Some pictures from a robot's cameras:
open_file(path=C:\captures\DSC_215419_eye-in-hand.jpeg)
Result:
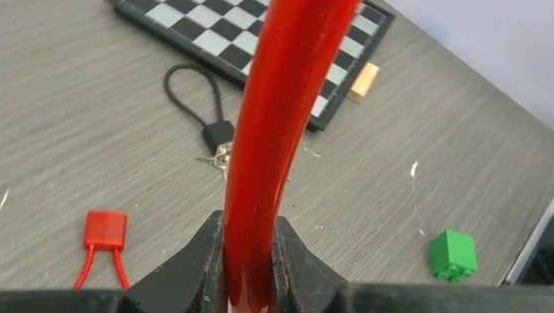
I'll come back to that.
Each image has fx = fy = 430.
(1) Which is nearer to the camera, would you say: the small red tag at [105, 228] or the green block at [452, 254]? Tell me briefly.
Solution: The small red tag, it seems.
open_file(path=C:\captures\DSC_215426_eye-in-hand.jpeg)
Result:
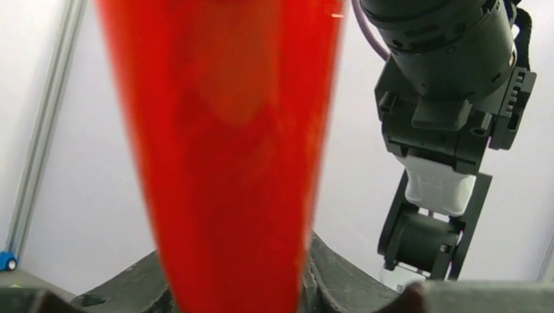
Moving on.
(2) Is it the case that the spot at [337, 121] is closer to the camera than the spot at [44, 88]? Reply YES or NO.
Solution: YES
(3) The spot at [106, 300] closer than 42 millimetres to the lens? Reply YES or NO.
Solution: NO
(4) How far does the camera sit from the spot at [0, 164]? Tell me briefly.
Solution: Somewhere near 851 millimetres.
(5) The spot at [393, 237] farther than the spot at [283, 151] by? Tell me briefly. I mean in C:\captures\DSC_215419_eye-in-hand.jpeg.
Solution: The spot at [393, 237] sits 388 millimetres further back.
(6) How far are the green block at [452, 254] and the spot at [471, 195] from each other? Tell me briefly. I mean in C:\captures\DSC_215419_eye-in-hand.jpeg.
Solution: Close to 135 millimetres.
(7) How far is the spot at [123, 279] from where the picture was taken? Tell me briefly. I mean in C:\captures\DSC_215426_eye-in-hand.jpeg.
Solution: Maybe 87 millimetres.
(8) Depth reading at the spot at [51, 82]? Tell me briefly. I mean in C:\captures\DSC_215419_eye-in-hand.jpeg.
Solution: Depth: 452 millimetres.
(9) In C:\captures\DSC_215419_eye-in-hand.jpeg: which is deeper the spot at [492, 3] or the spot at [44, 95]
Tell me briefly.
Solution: The more distant is the spot at [492, 3].
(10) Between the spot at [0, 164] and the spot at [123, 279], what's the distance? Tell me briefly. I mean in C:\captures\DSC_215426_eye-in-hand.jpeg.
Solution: Straight line: 933 millimetres.
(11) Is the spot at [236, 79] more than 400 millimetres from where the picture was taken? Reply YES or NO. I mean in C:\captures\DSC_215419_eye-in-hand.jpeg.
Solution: YES
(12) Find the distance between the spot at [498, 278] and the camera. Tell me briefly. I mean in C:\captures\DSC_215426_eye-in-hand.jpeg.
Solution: It's 730 millimetres away.
